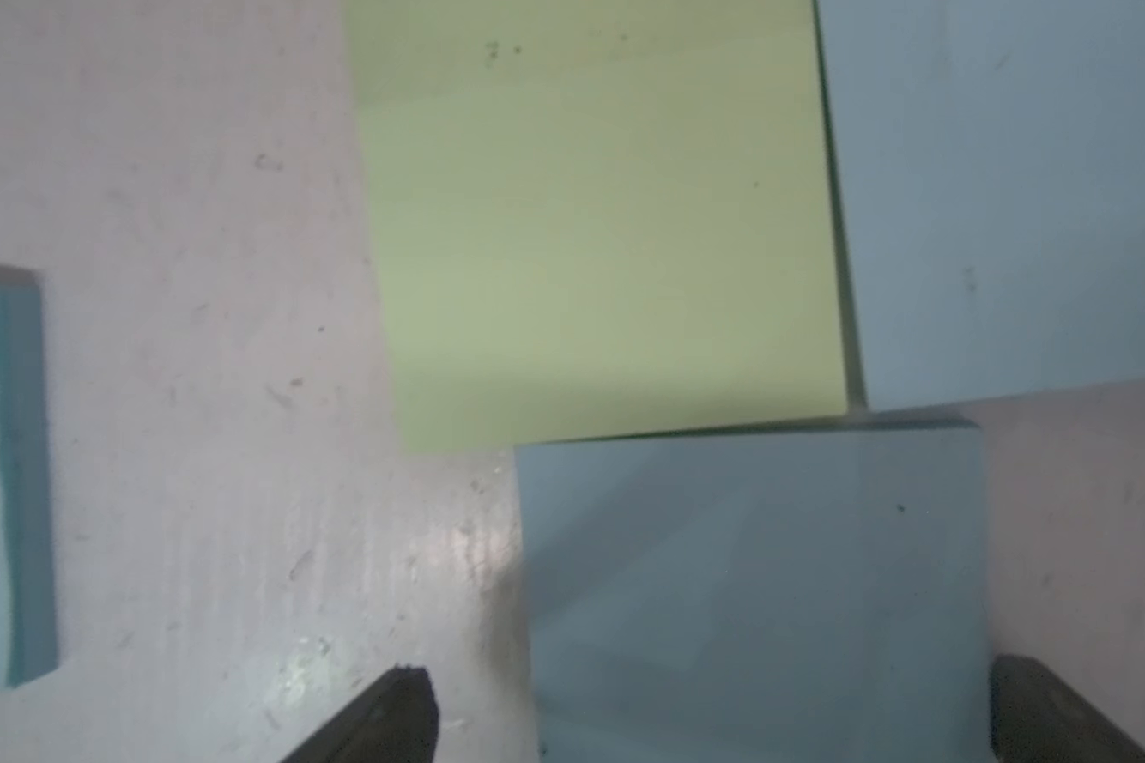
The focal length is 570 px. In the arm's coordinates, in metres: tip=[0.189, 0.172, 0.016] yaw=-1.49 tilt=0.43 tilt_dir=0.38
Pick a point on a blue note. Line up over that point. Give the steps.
Blue note: pixel (759, 576)
Spot straight below the gripper: (687, 682)
Error right in the picture ≈ 0.011 m
Error up in the picture ≈ 0.018 m
Picture right, in the arm's axes = (cos(yaw), sin(yaw)) = (cos(-1.49), sin(-1.49)) = (0.081, -0.997)
Picture up, in the arm's axes = (-sin(yaw), cos(yaw)) = (0.997, 0.081)
Move = error right * picture right + error up * picture up = 0.011 * (0.081, -0.997) + 0.018 * (0.997, 0.081) = (0.019, -0.010) m
Target = tip + move = (0.189, 0.172) + (0.019, -0.010) = (0.208, 0.162) m
Length of the move = sqrt(0.019^2 + (-0.010)^2) = 0.021 m
Lined up before moving (within 0.02 m)? 0.021 >= 0.02, so no
